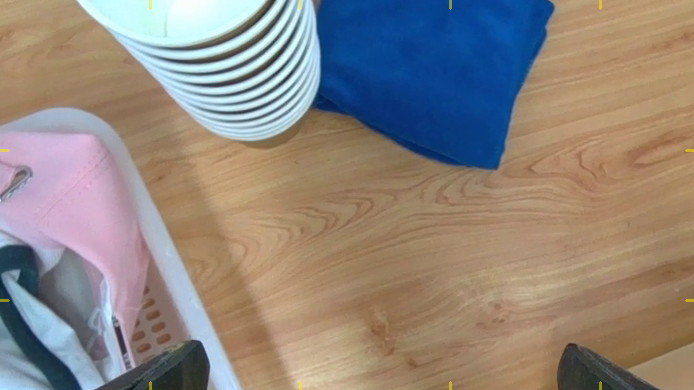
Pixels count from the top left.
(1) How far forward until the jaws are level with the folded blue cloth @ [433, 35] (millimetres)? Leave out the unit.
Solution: 342
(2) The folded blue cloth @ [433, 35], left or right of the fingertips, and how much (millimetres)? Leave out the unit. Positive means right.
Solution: +32
